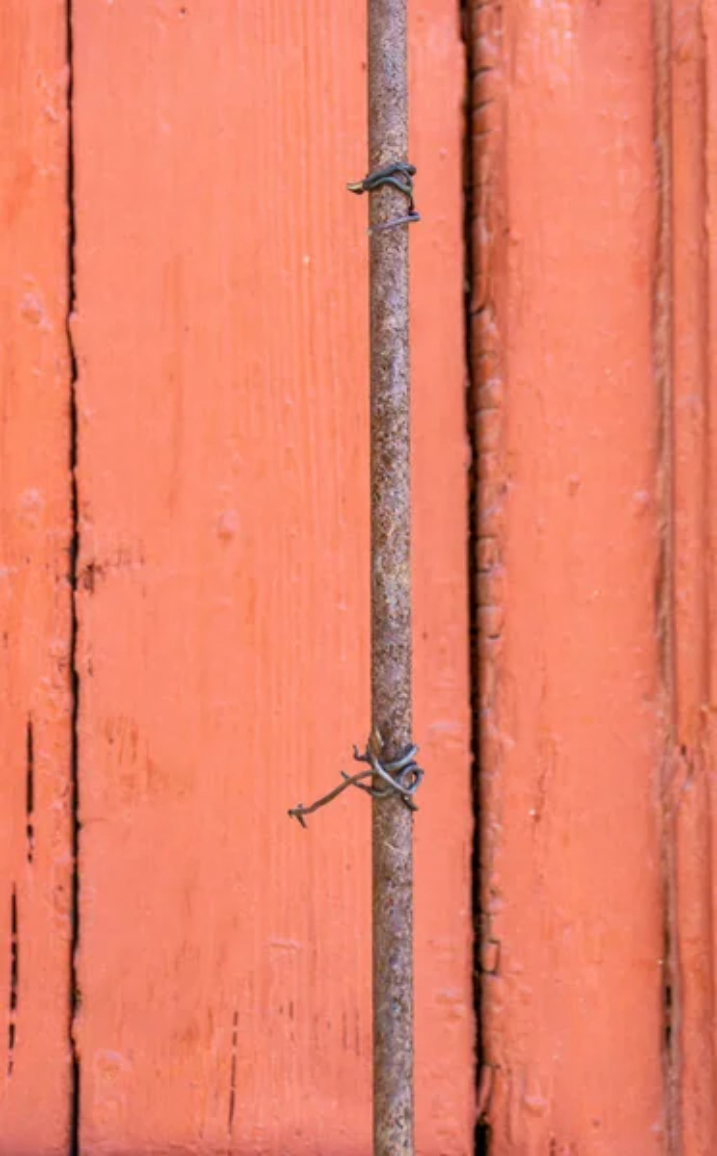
ok so pixel (700, 367) and the twisted wire knot at (380, 779), which one is further away from the camera in this shot pixel (700, 367)
distance camera pixel (290, 232)
Give it in centimeters. Digits only. 63.8
What's the camera depth reading for pixel (592, 742), in centimeters? Digits only. 62.4
Quick sanity check: pixel (270, 413) more than 40 centimetres out from the camera? yes
Pixel (592, 742) from the twisted wire knot at (380, 779), distance, in centimeters? Digits only. 17.3
